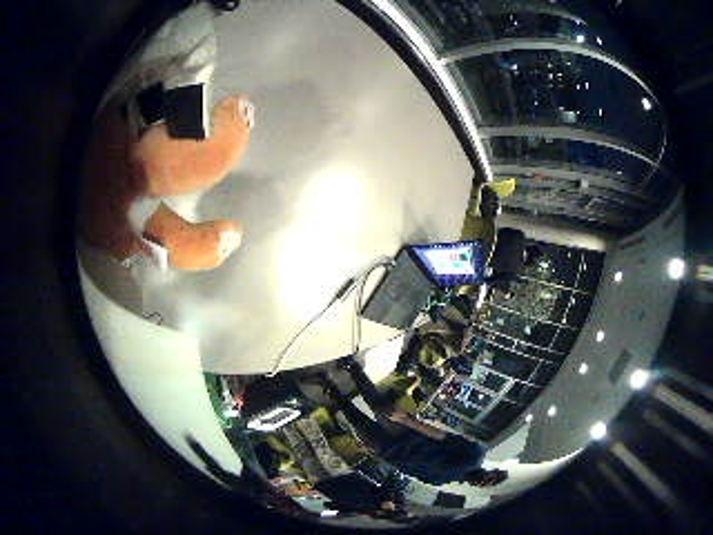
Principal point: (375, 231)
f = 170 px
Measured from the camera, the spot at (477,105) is one thousand nine hundred two millimetres away.
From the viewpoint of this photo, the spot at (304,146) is two hundred seventy-six millimetres away.
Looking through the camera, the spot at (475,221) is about one thousand one hundred sixty-eight millimetres away.
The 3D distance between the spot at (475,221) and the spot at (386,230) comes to one thousand one millimetres.
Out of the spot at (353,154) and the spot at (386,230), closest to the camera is the spot at (353,154).
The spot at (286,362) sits two hundred ninety-nine millimetres from the camera.
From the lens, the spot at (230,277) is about two hundred seventeen millimetres away.
